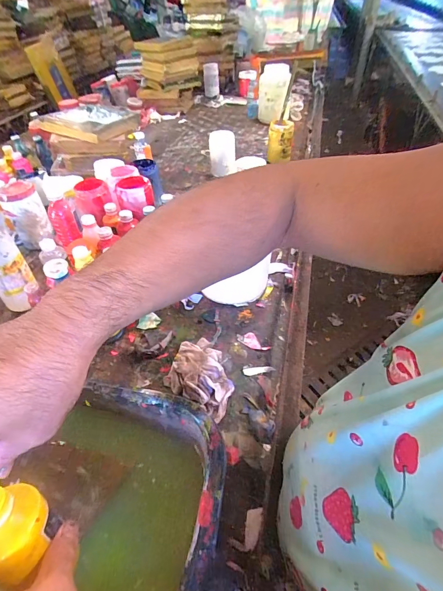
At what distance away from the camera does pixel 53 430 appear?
0.747 feet

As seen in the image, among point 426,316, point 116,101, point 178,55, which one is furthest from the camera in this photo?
point 116,101

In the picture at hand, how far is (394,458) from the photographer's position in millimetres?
266

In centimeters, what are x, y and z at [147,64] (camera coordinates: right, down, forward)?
(-47.4, -147.9, 207.6)

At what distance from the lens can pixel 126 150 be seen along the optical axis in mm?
1191

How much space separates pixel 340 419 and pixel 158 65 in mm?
2361

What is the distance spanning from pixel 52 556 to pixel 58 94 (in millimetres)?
2774

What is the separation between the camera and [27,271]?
739 millimetres

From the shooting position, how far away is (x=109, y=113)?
1.304 metres

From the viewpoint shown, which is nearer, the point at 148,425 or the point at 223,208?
the point at 223,208

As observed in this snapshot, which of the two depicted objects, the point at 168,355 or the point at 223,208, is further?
the point at 168,355

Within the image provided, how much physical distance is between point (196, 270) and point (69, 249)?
0.624m

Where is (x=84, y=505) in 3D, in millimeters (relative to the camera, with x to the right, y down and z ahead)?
(-167, 256, 395)

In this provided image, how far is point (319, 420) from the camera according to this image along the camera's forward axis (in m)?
0.393

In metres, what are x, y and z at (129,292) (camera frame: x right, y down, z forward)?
(-0.069, -0.002, 0.244)

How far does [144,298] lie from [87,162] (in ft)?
3.685

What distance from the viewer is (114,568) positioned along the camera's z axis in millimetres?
354

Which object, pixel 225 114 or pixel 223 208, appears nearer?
pixel 223 208

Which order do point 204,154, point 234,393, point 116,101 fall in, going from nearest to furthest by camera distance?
point 234,393
point 204,154
point 116,101

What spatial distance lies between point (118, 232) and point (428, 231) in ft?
2.553

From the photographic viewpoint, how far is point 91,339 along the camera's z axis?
229mm

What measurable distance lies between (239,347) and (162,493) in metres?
0.317

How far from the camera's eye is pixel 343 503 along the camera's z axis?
0.310 meters
